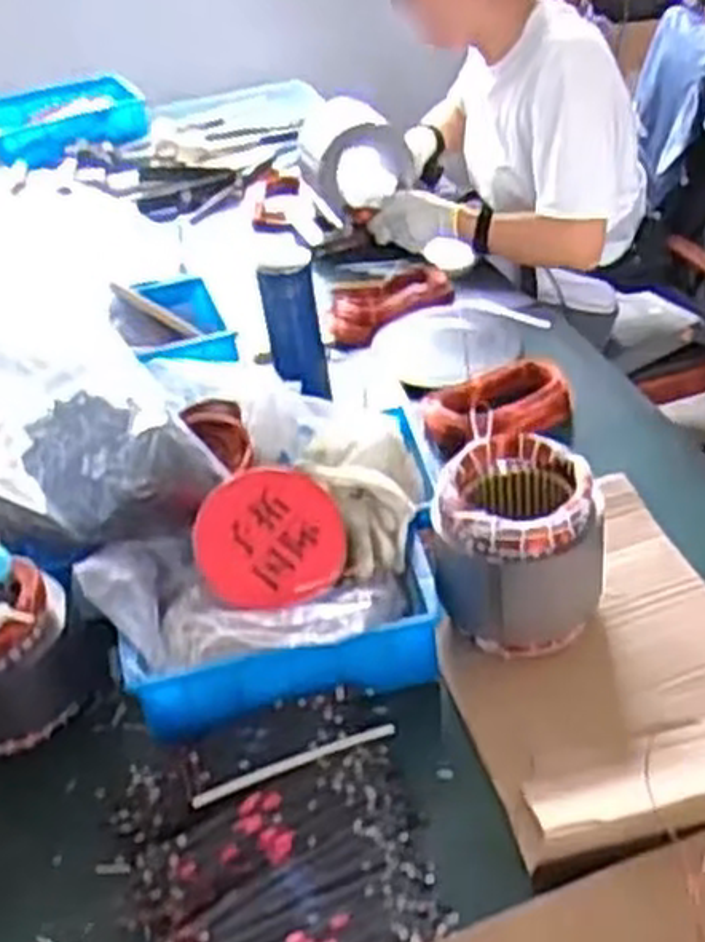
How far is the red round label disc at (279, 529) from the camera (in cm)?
101.9
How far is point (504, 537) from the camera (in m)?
0.988
